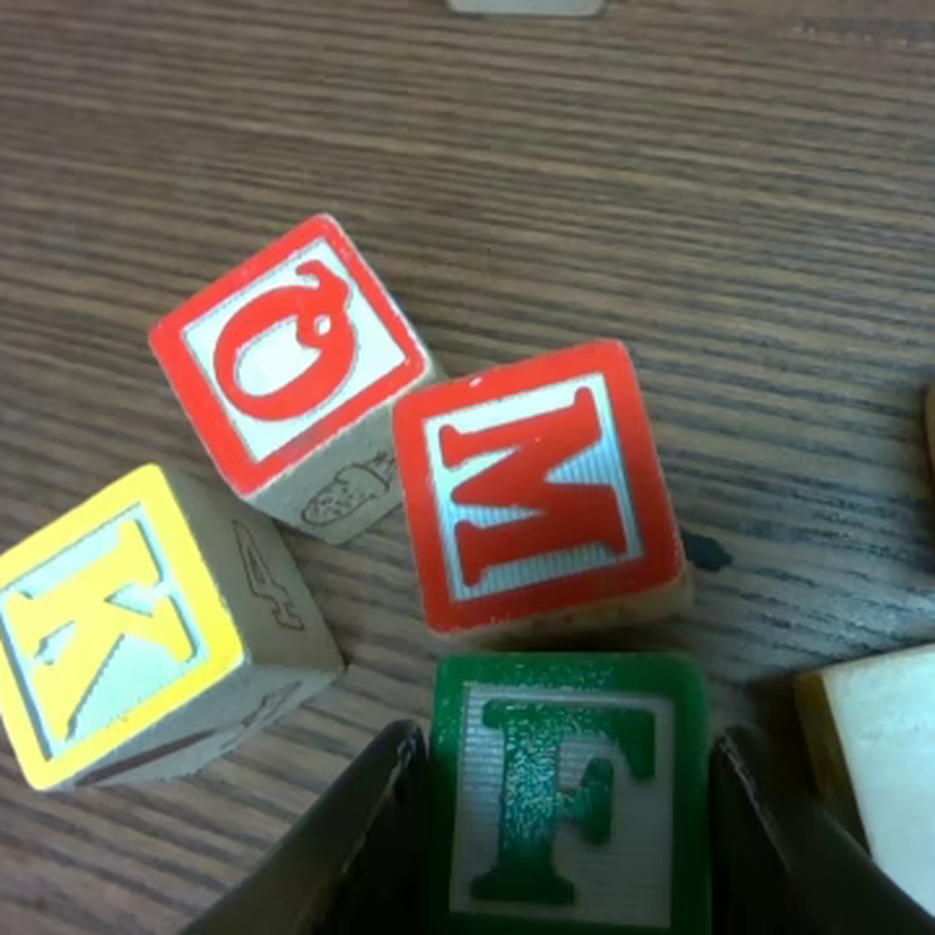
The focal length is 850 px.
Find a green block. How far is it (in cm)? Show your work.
Location: (570, 728)
Edges: (435, 794), (705, 794)
Size in pixels = 705 − 435 = 270 px
Physical size ≈ 2.8 cm
Depth = focal length × physical size / size in pixels = 850 × 2.8 / 270 = 8.8 cm
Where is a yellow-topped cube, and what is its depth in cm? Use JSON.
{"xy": [154, 645], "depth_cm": 9.8}
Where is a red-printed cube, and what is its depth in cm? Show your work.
Location: (549, 546)
Edges: (500, 366), (566, 628)
Size in pixels = √((566 − 500)² + (628 − 366)²) = 270 px
Physical size ≈ 3.2 cm
Depth = focal length × physical size / size in pixels = 850 × 3.2 / 270 = 10.1 cm
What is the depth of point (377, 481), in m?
0.119
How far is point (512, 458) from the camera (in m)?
0.098
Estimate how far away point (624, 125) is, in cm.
14.6
